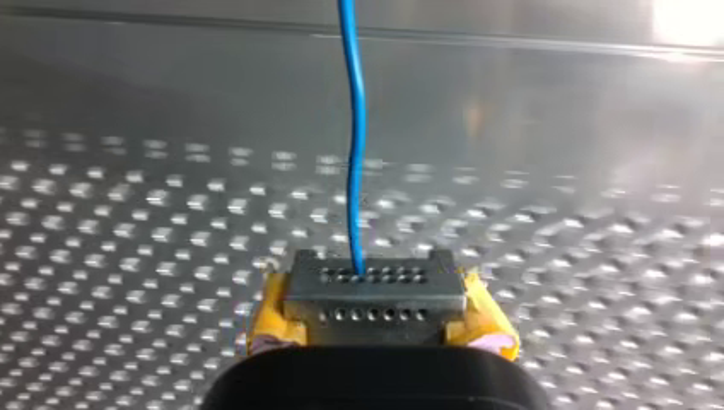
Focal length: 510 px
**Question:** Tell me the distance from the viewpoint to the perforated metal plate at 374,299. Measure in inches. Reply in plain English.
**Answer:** Looking through the camera, the perforated metal plate at 374,299 is about 4.6 in away.

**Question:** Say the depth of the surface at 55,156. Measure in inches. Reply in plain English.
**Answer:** From where the picture was taken, the surface at 55,156 is about 9.6 in away.

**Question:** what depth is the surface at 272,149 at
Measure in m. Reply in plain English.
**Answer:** Looking through the camera, the surface at 272,149 is about 0.225 m away.

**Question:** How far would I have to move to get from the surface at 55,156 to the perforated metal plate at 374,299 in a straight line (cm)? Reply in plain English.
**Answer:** From the surface at 55,156 to the perforated metal plate at 374,299 it is 20.0 cm.

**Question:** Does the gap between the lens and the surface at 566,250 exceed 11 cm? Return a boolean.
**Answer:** True

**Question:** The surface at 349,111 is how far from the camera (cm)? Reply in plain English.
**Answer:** The surface at 349,111 sits 21.2 cm from the camera.

